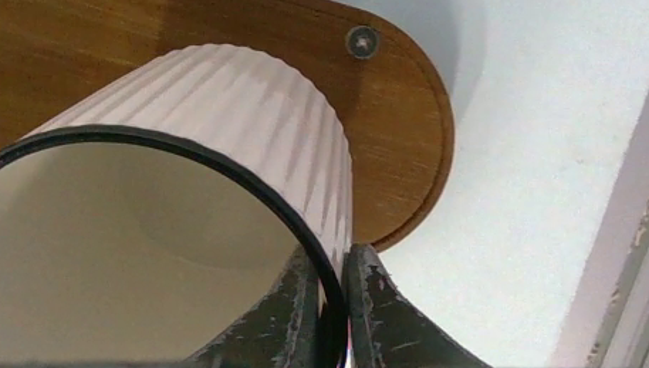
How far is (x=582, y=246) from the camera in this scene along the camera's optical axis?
266mm

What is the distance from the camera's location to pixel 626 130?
0.25 m

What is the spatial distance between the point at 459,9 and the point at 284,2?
0.07m

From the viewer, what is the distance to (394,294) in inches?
4.17

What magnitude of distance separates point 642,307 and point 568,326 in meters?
0.04

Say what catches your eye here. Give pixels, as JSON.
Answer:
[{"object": "white mug", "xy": [212, 122]}]

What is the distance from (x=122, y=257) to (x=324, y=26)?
0.350 feet

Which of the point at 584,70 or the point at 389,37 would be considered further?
the point at 584,70

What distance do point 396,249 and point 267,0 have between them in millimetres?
119

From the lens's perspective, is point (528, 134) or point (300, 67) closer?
point (300, 67)

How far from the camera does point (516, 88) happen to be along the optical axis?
247 millimetres

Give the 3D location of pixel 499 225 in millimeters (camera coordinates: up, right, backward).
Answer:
(-18, 76, -264)

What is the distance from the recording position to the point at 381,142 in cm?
23.2

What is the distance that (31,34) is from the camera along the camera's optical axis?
0.23 metres

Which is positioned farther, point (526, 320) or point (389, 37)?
point (526, 320)

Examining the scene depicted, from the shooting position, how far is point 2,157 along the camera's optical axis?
120 mm

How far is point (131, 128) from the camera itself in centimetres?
11.7

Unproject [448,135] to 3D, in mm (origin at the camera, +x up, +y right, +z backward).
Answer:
(18, 47, -230)
